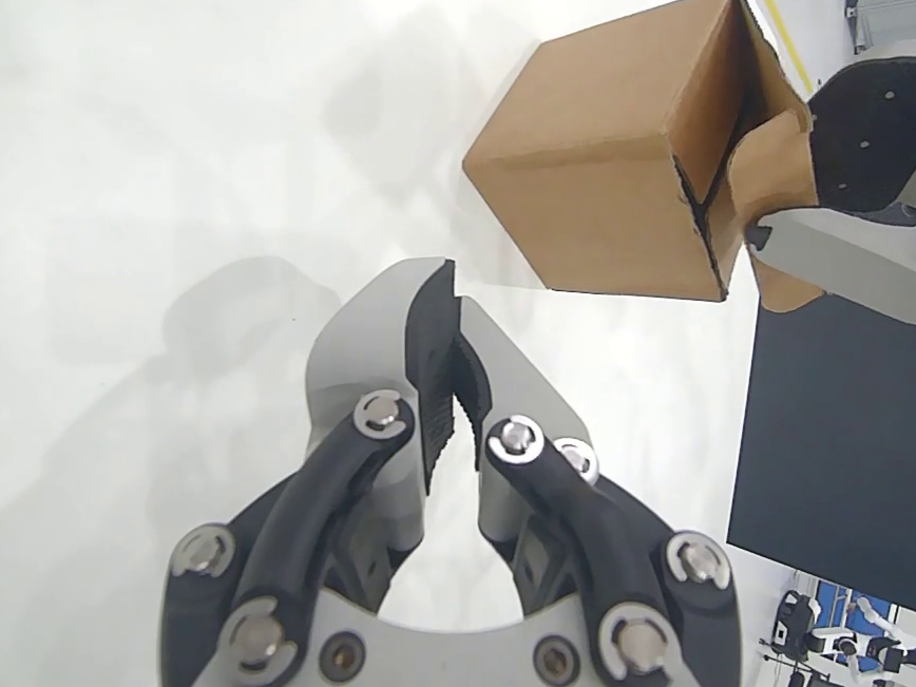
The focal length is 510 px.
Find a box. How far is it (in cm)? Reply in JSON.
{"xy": [598, 158], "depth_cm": 15.5}
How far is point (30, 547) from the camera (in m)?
0.105
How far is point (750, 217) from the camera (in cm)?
14.8
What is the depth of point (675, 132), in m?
0.142
